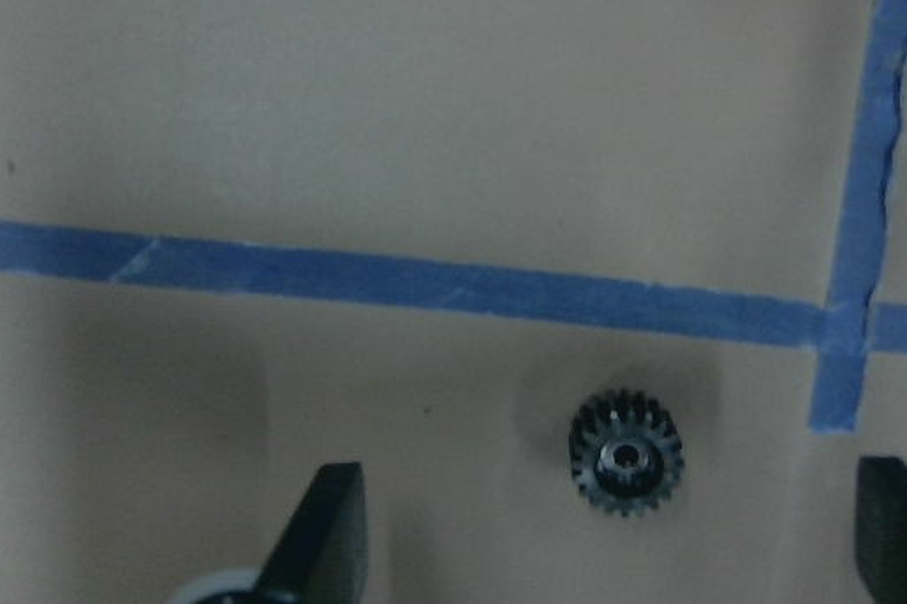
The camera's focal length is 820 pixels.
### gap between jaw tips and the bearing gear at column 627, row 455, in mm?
6 mm

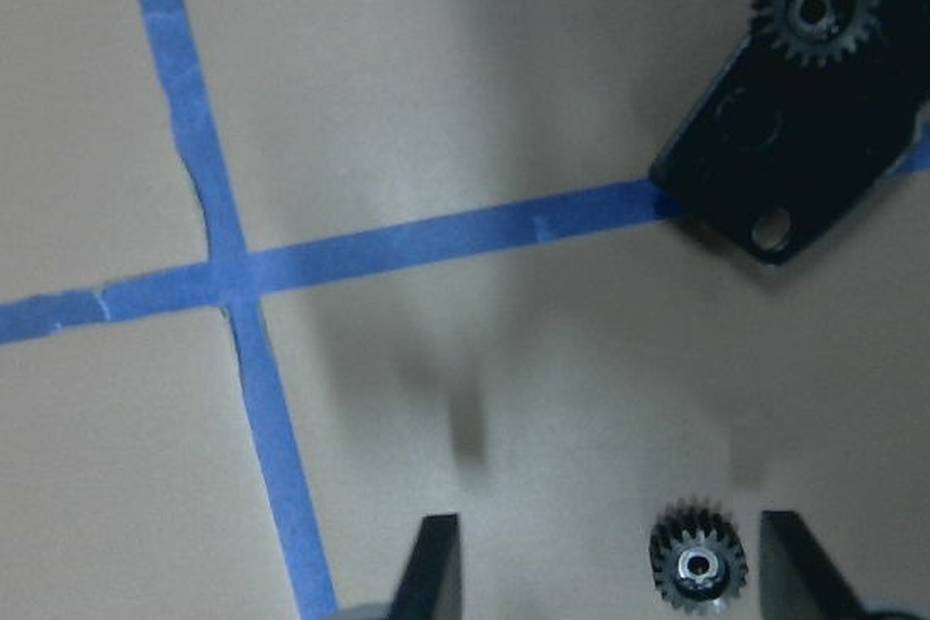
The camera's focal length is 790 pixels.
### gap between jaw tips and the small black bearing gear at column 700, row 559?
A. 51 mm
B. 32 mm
B

